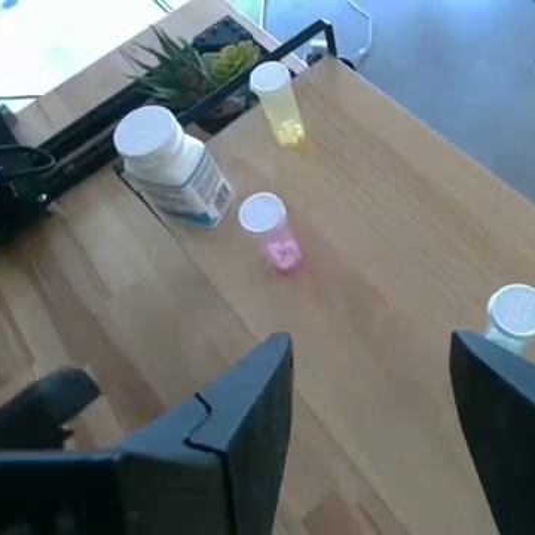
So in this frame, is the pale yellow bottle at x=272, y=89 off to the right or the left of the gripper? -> left
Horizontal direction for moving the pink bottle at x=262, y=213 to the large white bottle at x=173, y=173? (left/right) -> left
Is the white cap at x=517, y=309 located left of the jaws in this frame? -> no
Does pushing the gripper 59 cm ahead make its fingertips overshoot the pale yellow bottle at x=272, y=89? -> yes
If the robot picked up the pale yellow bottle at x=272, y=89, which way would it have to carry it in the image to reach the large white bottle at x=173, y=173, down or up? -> down
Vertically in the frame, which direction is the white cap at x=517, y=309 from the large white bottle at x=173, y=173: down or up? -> down
